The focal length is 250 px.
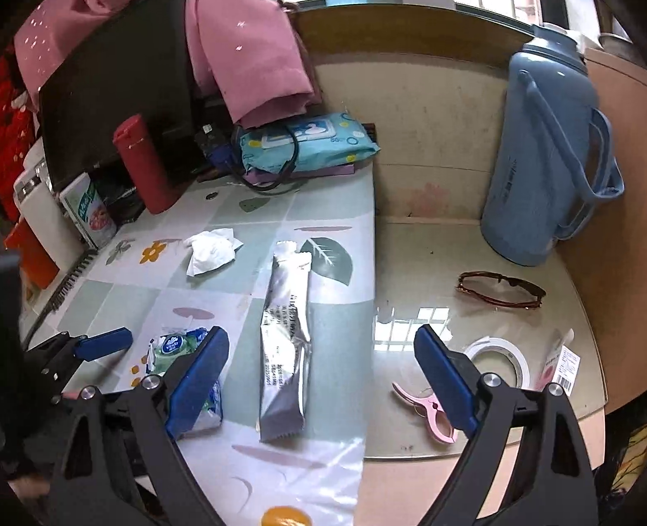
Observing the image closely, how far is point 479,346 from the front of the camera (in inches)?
10.05

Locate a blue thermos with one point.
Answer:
(543,152)

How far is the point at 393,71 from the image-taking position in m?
0.30

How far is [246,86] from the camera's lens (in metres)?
0.23

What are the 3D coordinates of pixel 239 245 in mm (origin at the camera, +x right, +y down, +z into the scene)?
(-81, -17, 237)

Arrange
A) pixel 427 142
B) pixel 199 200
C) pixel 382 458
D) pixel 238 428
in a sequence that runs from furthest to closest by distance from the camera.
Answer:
pixel 427 142
pixel 199 200
pixel 382 458
pixel 238 428

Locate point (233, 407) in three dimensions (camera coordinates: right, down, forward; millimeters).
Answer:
(-54, 87, 129)

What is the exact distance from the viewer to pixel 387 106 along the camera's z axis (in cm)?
34.8

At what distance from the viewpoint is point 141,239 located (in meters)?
0.29

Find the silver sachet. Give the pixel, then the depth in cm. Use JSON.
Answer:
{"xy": [285, 347], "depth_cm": 15.0}

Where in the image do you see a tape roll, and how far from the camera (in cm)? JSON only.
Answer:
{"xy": [499, 360], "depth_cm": 24.6}

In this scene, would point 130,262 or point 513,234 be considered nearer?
point 130,262

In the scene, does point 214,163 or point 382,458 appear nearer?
point 382,458

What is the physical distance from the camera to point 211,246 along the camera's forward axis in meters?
0.22

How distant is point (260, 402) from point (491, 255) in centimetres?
40.3

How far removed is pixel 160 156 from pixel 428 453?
0.55 m

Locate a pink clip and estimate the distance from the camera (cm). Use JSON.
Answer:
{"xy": [428, 409], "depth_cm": 22.0}

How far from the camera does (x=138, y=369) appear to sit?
0.502ft

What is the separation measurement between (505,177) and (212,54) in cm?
44.3

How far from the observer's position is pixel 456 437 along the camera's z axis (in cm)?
19.8

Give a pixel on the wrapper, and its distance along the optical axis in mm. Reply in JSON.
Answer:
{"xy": [176, 347], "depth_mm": 147}

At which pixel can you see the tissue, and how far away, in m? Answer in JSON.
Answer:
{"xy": [212, 250], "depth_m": 0.217}

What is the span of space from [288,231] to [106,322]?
22.4 centimetres
